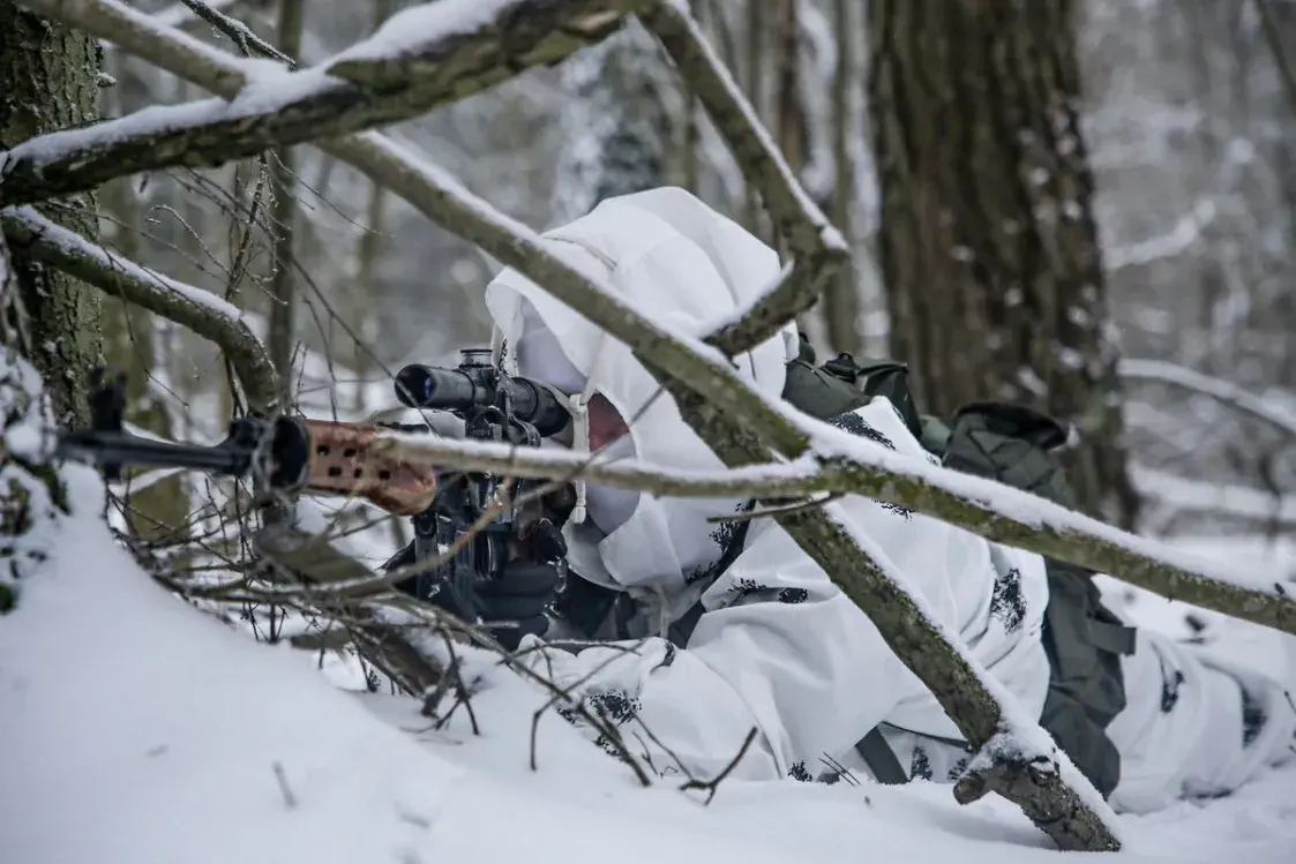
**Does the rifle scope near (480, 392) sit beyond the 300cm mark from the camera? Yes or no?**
No

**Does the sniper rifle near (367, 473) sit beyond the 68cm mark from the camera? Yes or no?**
Yes

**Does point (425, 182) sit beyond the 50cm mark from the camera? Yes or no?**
Yes

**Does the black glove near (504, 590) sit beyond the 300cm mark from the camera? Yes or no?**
No

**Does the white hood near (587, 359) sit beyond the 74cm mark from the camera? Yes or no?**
Yes

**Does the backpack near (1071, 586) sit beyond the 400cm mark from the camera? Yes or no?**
No

